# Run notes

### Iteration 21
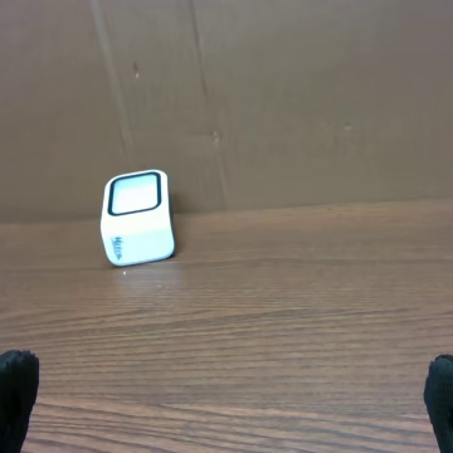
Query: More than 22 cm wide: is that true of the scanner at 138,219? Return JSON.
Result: {"result": false}

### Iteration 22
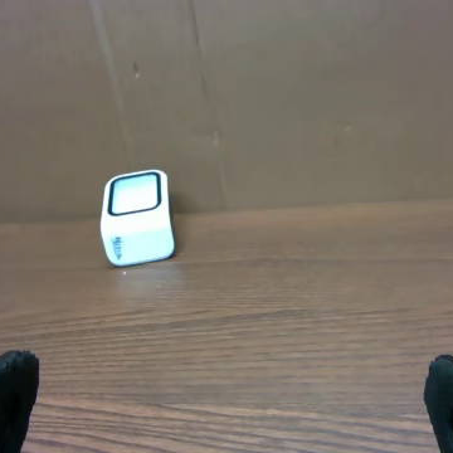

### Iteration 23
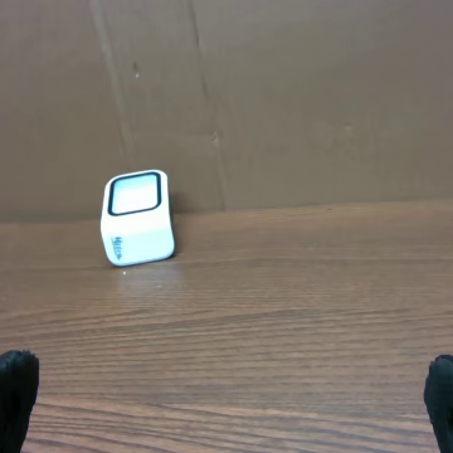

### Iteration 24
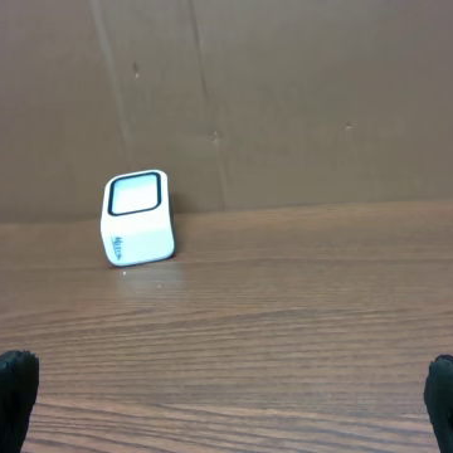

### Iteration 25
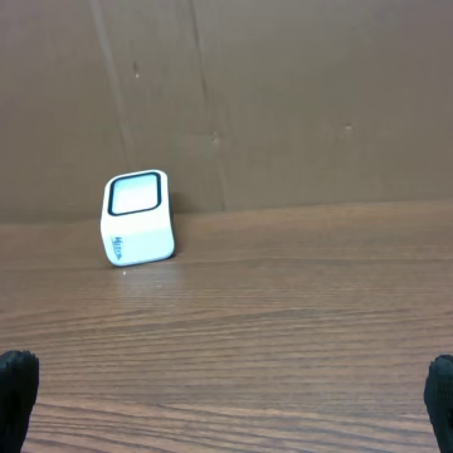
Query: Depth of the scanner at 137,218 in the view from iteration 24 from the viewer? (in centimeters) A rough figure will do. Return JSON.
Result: {"result_cm": 51}
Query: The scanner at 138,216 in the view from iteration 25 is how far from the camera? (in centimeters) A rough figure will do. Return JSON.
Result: {"result_cm": 52}
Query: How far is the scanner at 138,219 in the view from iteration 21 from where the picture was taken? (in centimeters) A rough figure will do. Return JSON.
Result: {"result_cm": 54}
